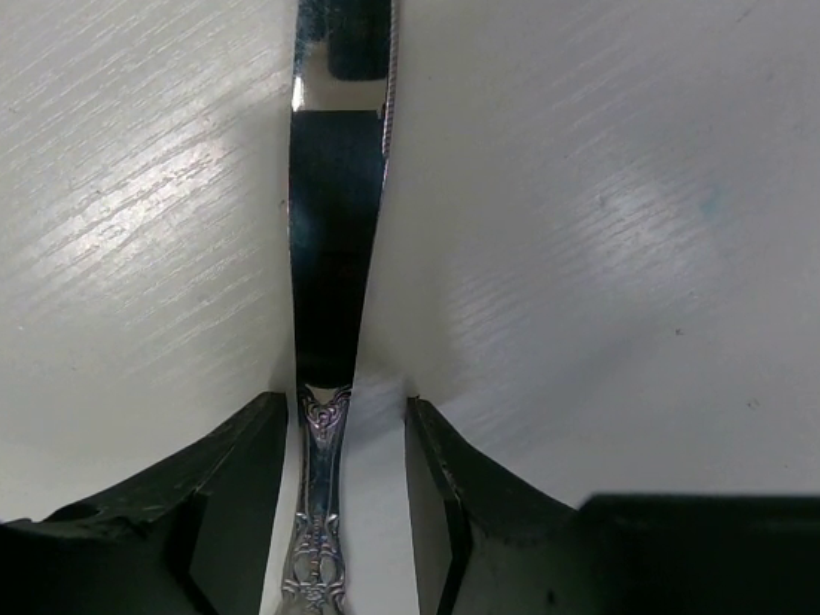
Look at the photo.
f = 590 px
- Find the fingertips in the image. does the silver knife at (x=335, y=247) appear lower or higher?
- higher
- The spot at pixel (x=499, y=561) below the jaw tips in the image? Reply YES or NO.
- YES
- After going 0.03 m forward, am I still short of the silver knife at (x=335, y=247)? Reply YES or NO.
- NO
